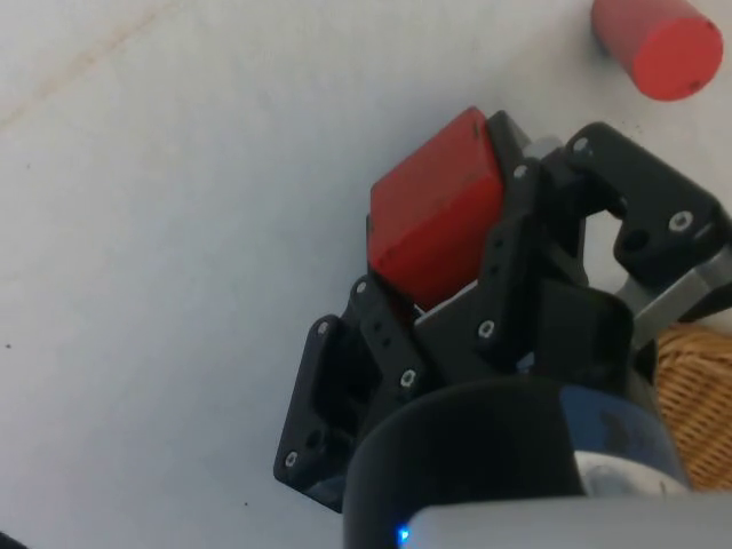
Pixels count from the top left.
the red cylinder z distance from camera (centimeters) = 22.0
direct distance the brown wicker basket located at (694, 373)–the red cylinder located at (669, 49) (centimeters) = 20.6
